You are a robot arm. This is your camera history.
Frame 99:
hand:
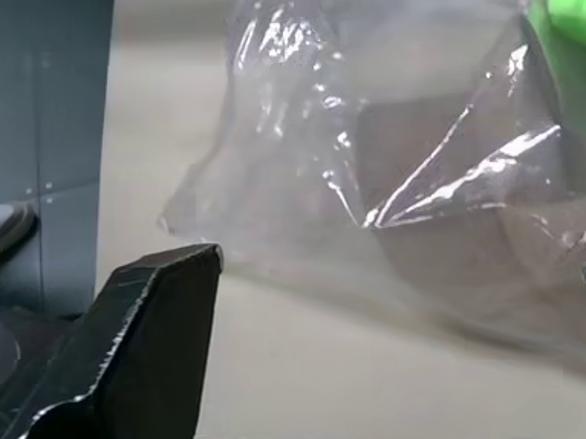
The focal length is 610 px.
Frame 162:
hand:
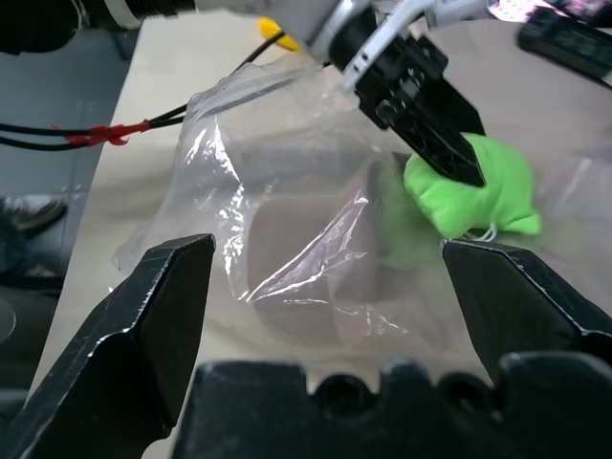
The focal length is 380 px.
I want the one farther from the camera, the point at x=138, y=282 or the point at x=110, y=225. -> That would be the point at x=110, y=225.
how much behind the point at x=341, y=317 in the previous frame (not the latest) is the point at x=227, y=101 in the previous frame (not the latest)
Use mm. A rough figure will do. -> The point at x=227, y=101 in the previous frame (not the latest) is farther by 93 millimetres.
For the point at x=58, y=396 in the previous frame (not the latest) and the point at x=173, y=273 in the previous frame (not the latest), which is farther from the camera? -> The point at x=173, y=273 in the previous frame (not the latest) is more distant.
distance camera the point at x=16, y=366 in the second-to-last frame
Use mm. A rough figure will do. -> It's roughly 380 millimetres from the lens.
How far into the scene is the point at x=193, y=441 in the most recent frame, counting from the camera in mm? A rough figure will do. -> About 41 millimetres.
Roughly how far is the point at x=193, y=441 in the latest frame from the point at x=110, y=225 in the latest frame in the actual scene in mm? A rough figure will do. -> About 282 millimetres apart.
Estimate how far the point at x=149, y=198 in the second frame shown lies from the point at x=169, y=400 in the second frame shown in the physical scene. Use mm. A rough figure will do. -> I'd say 261 millimetres.
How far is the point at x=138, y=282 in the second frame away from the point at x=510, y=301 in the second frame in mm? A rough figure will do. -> Estimated: 70 millimetres.
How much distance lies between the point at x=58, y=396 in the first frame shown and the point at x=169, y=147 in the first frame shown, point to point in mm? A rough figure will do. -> Roughly 274 millimetres.
